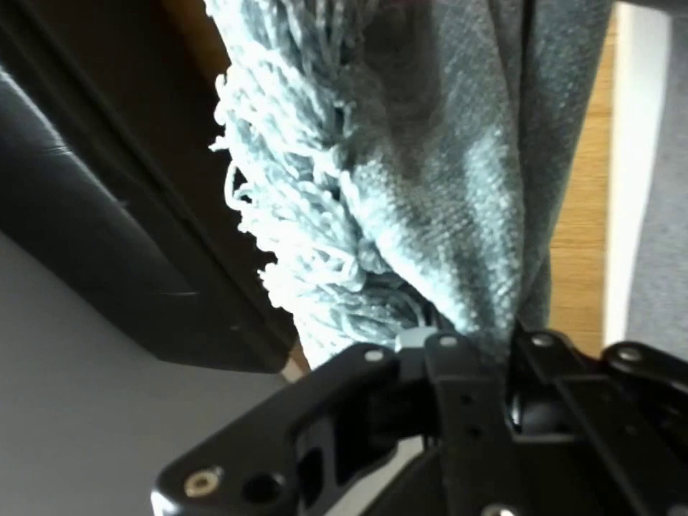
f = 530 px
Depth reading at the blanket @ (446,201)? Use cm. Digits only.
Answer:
14.8
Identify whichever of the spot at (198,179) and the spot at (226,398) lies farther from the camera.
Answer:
spot at (226,398)
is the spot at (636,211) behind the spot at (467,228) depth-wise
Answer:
yes
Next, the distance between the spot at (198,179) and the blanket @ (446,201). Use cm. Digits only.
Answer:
105.8
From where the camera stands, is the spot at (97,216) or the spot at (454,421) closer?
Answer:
spot at (454,421)
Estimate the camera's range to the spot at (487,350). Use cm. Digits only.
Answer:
13.5
